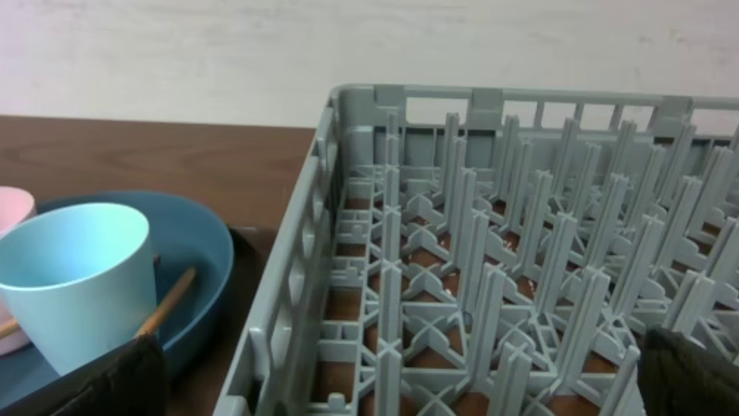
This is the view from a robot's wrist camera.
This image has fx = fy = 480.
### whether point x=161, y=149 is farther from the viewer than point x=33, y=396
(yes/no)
Yes

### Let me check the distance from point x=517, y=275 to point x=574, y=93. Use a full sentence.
Point x=517, y=275 and point x=574, y=93 sit about 20.0 centimeters from each other.

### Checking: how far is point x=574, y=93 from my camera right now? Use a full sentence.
In this image, the depth of point x=574, y=93 is roughly 44.7 centimeters.

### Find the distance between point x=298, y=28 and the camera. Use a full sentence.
The distance from the camera to point x=298, y=28 is 56.1 centimeters.

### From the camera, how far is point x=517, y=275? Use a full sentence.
Point x=517, y=275 sits 36.4 centimeters from the camera.

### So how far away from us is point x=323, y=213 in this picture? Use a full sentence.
The range from the camera to point x=323, y=213 is 33.9 centimeters.

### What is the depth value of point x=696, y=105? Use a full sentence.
The distance from the camera to point x=696, y=105 is 42.1 centimeters.

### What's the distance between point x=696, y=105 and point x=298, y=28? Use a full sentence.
The 3D distance between point x=696, y=105 and point x=298, y=28 comes to 42.5 centimeters.

